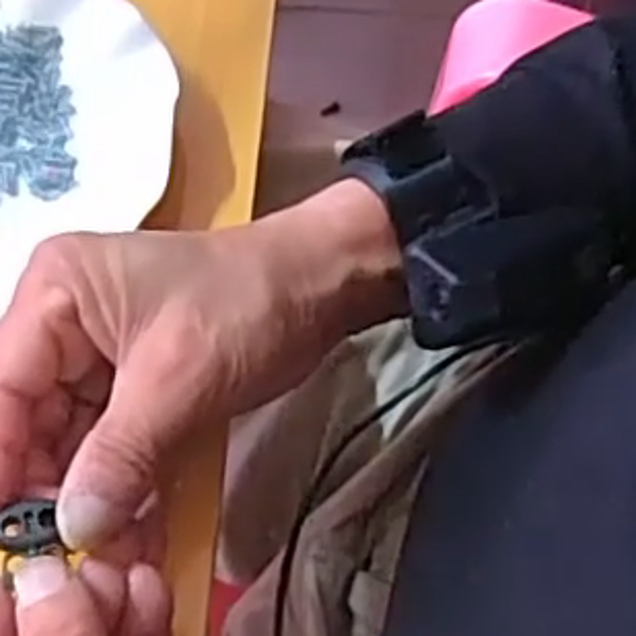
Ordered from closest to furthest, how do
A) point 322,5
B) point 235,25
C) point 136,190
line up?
point 136,190
point 235,25
point 322,5

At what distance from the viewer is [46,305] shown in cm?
33.9

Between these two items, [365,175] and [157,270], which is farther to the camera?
[365,175]

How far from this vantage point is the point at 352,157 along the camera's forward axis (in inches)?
15.51

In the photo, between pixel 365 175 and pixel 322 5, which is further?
pixel 322 5

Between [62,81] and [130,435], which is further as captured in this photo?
[62,81]

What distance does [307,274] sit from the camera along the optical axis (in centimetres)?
35.8

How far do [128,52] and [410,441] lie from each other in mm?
184

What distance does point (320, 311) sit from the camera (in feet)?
1.19

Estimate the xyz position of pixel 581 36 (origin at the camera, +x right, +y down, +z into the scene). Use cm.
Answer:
(9.3, -9.9, 41.9)

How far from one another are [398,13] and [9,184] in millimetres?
780

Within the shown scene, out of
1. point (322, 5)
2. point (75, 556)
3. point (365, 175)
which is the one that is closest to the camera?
point (75, 556)

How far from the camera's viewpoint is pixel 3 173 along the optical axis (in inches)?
17.33

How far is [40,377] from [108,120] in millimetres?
137

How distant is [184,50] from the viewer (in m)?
0.47

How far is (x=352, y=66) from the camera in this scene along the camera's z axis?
43.78 inches

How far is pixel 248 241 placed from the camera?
0.35 metres

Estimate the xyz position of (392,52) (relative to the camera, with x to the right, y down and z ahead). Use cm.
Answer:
(7.0, -25.4, 113.3)

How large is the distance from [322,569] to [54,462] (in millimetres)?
115

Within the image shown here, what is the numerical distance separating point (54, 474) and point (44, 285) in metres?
0.06

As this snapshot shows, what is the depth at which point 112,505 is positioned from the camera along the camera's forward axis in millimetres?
330

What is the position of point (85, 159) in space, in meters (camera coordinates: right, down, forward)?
(-0.088, -0.060, 0.440)
